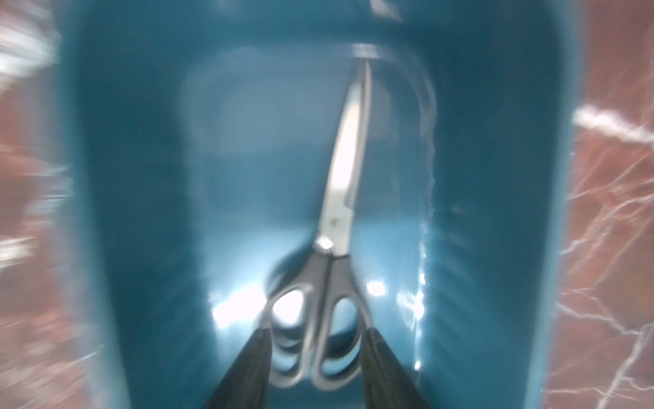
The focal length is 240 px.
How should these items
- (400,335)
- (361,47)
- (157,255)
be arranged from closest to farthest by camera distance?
(157,255) → (361,47) → (400,335)

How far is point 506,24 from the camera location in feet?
0.295

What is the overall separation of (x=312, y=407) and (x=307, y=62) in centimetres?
20.6

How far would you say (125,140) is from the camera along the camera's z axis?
91mm

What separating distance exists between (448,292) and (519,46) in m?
0.113

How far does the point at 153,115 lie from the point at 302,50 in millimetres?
80

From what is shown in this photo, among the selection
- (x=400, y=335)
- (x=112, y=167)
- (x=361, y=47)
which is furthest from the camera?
(x=400, y=335)

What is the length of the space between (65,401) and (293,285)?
0.172m

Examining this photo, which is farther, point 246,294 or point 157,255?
point 246,294

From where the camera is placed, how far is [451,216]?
0.139m

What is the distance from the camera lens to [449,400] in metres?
0.146

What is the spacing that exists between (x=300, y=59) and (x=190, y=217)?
0.338ft

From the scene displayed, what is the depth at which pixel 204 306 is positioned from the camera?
0.472 feet

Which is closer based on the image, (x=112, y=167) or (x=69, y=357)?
(x=112, y=167)

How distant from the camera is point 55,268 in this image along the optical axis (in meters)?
0.136

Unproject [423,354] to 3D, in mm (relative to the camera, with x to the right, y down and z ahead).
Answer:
(65, 95, 168)

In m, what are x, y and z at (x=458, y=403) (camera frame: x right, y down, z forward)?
(0.073, 0.104, 0.141)

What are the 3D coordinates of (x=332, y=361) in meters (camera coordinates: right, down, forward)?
(0.003, 0.093, 0.155)

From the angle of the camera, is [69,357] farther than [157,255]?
Yes

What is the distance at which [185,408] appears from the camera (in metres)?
0.122

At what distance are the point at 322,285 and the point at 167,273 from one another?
8.2 centimetres

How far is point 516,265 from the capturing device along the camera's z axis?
0.337ft

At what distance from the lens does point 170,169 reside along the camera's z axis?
0.119m
